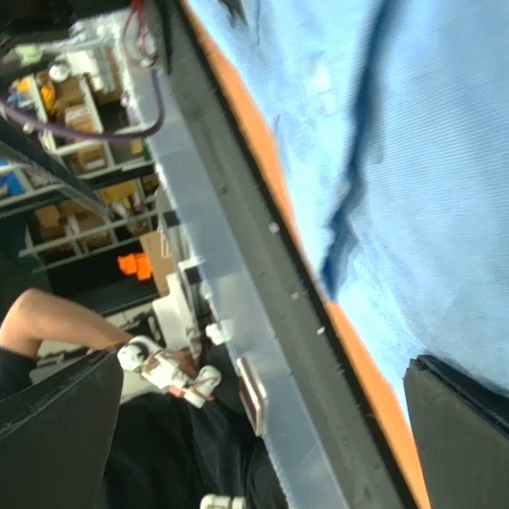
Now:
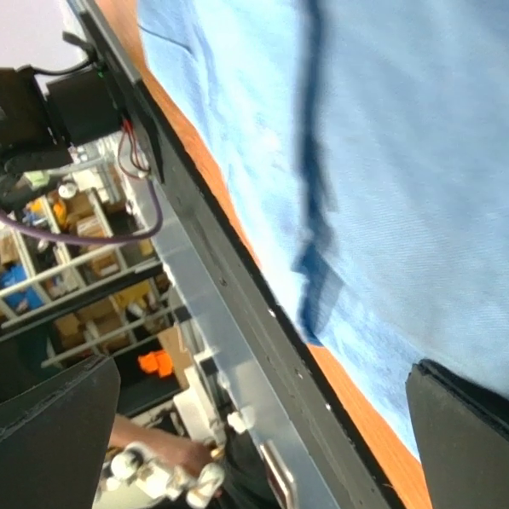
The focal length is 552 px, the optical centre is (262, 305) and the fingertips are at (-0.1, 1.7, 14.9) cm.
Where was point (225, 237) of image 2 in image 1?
[234, 141]
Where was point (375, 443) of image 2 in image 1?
[366, 374]
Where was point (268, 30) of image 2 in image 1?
out of view
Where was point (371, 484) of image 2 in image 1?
[353, 412]
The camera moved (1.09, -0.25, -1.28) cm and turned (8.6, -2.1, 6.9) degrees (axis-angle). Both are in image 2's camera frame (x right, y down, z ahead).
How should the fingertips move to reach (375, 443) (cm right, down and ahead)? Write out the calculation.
In image 1: (366, 374)
Lens distortion: small
Corrected for the turn = (366, 374) rotated by (-8.6, 2.1, -6.9) degrees = (403, 446)
Shift in x = 403 − 375 = 28 px
Pixels from centre = 403 − 262 = 141 px
Depth = (focal length × move right − pixels from centre × move ahead) ÷ shift = (552 × 1.09 − 141 × (-1.28)) ÷ 28 = (601.68 − (-180.48)) ÷ 28 = 782.16 ÷ 28 = 27.9 cm
Right of the camera = (x − centre x) × depth ÷ focal length = (375 − 262) × 27.9 ÷ 552 = 5.7 cm
Down from the camera = (y − centre y) × depth ÷ focal length = (443 − 305) × 27.9 ÷ 552 = 7.0 cm
From the fingertips = (right, down, depth) − fingertips = (5.7, 7.0, 27.9) − (-0.1, 1.7, 14.9) = (5.8, 5.3, 13.0) cm
Between the fingers? no
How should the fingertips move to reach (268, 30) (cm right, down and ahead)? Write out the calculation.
In image 1: out of view, so can't triangulate
Depth by eye ≈ 15.0 cm
Right of the camera = (x − centre x) × depth ÷ focal length = (268 − 262) × 15.0 ÷ 552 = 0.2 cm
Down from the camera = (y − centre y) × depth ÷ focal length = (30 − 305) × 15.0 ÷ 552 = -7.5 cm
From the fingertips = (right, down, depth) − fingertips = (0.2, -7.5, 15.0) − (-0.1, 1.7, 14.9) = (0.3, -9.2, 0.1) cm
Between the fingers? no
